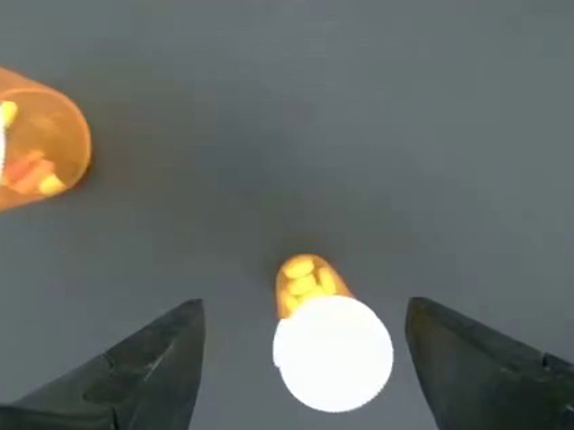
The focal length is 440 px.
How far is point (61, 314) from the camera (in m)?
0.164
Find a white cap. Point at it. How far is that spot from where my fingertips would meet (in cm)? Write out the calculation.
Where the fingertips would meet: at (304, 315), depth ≈ 10.9 cm
White cap: at (331, 343), depth ≈ 9.2 cm
Ahead = object depth - fingertip depth = 9.2 - 10.9 = -1.7 cm
Right of the fingertips ≈ 0.4 cm
Down from the fingertips ≈ 0.3 cm
Straight-line distance = √(ahead² + right² + down²) = √((-1.7)² + 0.4² + 0.3²) = 1.8 cm
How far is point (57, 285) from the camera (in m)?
0.162
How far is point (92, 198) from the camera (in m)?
0.156
